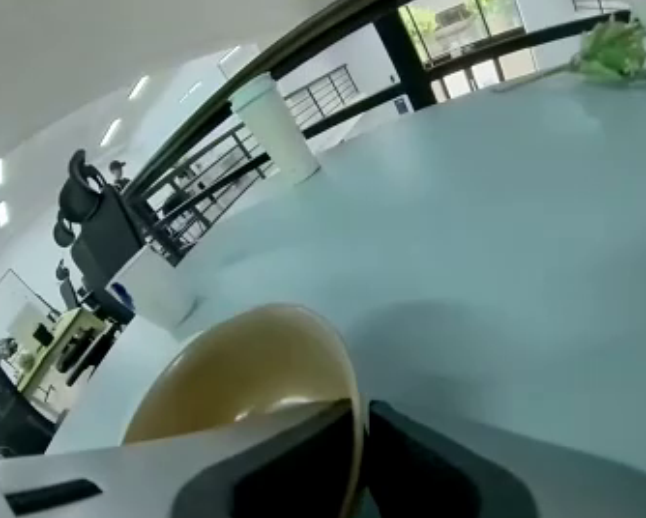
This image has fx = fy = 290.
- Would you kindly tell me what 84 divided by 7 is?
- 84 divided by 7 is 12.
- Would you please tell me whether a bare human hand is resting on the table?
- No, there isn't one.
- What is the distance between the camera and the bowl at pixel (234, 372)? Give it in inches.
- 5.7 in
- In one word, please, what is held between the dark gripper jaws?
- Bowl
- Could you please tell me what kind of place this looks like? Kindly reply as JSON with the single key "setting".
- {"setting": "office"}
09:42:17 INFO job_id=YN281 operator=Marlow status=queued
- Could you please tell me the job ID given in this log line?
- The job ID is YN281.
